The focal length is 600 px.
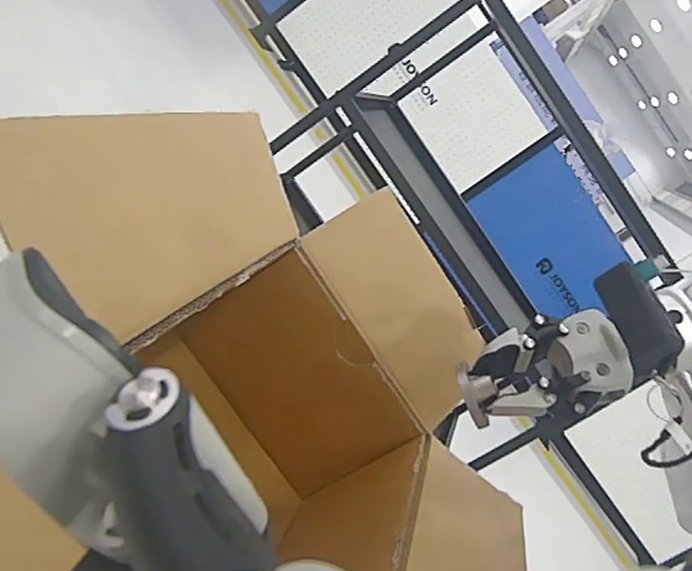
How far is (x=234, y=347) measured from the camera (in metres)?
0.617

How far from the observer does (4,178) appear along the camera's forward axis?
283mm

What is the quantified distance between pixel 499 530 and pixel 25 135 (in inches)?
18.77

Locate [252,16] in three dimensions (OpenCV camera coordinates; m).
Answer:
(-0.515, -1.460, 3.264)

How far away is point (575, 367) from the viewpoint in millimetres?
446

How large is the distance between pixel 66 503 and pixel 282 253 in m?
0.475

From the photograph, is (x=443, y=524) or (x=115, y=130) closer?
(x=115, y=130)

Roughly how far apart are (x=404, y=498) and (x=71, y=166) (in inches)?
13.55

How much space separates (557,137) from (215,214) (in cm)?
286.0

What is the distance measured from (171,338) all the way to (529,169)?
274.1 centimetres

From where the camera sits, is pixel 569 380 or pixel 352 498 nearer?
pixel 569 380

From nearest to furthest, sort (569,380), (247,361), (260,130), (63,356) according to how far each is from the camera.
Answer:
(63,356)
(569,380)
(260,130)
(247,361)

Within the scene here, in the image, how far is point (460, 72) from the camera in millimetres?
3015

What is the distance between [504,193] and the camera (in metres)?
3.098

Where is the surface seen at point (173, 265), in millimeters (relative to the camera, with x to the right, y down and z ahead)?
(-98, -13, 373)

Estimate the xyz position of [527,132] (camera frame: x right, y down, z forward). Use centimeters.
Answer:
(94.5, -80.8, 299.3)

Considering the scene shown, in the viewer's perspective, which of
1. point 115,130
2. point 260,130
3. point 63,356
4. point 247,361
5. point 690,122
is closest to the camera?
point 63,356

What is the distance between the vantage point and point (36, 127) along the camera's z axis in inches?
11.98

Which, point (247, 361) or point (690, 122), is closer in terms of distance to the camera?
point (247, 361)

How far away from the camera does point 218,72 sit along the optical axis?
2.674 m

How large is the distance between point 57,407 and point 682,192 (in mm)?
7080

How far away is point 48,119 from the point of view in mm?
311

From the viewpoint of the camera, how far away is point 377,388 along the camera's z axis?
0.590 meters
